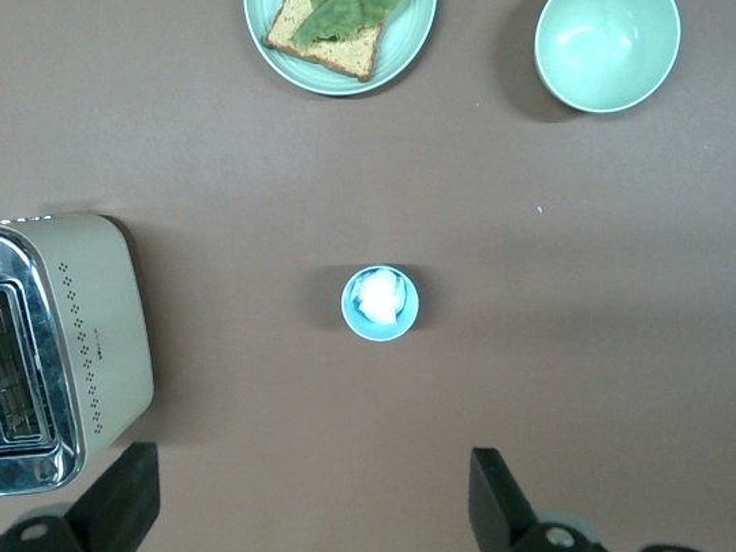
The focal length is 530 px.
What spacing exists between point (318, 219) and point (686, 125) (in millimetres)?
407

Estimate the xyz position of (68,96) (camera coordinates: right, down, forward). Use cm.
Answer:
(-33.7, -20.2, 57.9)

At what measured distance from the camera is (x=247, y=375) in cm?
63.4

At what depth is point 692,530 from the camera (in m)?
0.654

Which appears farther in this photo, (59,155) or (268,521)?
(268,521)

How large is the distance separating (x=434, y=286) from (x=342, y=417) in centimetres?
19.5

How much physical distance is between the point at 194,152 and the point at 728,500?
0.751m

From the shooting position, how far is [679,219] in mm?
589

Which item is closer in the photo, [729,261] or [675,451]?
[729,261]

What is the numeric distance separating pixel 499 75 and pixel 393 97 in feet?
0.372

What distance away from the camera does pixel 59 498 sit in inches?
26.35

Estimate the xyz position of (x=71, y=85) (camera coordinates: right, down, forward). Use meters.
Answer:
(-0.333, -0.214, 0.577)

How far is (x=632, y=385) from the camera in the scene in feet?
2.048

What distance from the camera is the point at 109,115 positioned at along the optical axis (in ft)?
1.910

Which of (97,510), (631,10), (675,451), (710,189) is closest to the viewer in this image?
(97,510)

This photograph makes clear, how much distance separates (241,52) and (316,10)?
3.84 inches

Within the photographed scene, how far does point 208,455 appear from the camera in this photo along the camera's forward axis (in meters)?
0.654

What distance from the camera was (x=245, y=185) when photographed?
23.36 inches

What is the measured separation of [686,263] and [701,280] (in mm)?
27

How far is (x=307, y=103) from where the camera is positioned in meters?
0.576

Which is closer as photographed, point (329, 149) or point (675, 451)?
point (329, 149)

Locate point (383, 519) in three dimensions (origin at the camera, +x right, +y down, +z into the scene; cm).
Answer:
(1.8, 30.6, 66.3)

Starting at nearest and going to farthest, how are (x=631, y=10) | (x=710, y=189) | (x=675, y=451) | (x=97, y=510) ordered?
(x=97, y=510) < (x=631, y=10) < (x=710, y=189) < (x=675, y=451)
